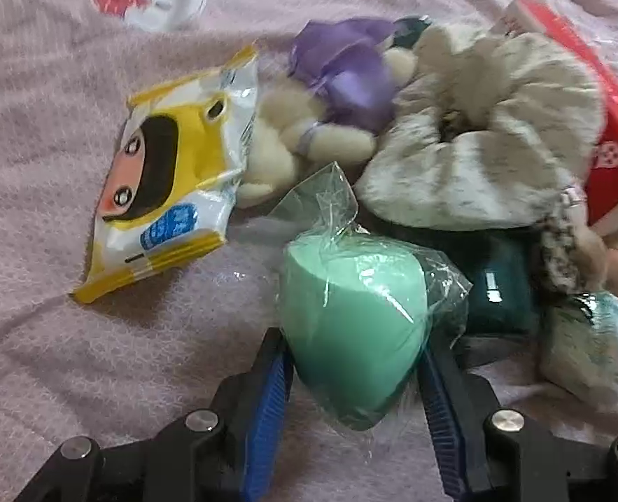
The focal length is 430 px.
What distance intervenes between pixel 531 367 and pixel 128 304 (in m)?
0.19

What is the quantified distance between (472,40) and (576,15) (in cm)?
58.2

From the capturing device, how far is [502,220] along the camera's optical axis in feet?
0.40

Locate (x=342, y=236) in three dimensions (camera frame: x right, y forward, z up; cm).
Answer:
(0.9, 11.6, 0.4)

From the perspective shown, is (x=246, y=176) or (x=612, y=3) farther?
(x=612, y=3)

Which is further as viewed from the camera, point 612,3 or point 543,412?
point 612,3

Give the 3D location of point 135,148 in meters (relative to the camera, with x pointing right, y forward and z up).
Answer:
(-0.075, 0.170, 0.043)

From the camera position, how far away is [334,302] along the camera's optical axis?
0.10 metres

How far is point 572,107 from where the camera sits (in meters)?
0.12

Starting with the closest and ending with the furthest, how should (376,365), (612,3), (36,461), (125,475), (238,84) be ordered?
(125,475), (376,365), (36,461), (238,84), (612,3)

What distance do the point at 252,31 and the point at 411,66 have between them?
0.11 metres

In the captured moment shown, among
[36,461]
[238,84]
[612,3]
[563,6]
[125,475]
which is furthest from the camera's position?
[612,3]

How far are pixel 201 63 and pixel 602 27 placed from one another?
706mm

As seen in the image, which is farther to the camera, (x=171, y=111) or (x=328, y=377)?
(x=171, y=111)

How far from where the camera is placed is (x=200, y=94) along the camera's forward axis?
0.17 m

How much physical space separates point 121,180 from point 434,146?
0.12 meters

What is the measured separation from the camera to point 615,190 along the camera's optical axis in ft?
0.64

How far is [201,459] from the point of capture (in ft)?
0.24

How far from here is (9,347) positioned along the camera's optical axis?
0.443ft

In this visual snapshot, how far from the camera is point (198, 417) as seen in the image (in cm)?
8.0

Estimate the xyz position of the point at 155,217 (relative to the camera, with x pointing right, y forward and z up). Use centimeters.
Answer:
(-5.5, 14.6, 1.1)

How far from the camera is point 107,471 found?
0.227 feet
